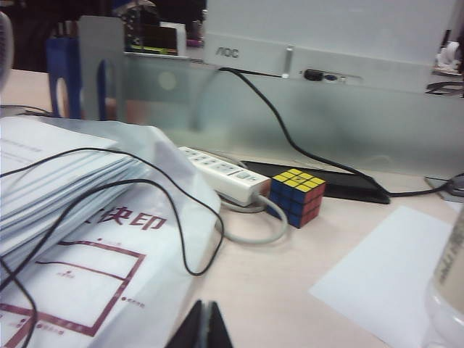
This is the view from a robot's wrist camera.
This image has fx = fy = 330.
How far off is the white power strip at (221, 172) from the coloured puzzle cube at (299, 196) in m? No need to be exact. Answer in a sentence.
It comes to 0.12 m.
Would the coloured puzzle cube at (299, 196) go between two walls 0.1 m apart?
Yes
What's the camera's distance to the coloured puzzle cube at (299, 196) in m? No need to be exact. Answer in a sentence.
I'd estimate 0.44 m.
